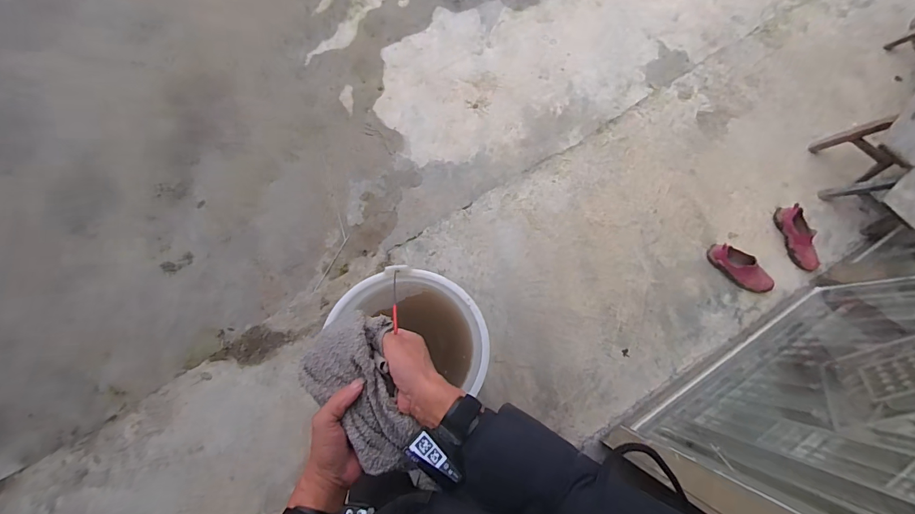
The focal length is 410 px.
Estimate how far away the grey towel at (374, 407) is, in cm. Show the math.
Endpoints: (337, 318), (381, 474)
Physical span ≈ 20.0 cm
Apparent span = √((381 - 337)² + (474 - 318)²) = 162 px
Depth = focal length × physical span / apparent span = 410 × 20.0 / 162 = 50.6 cm
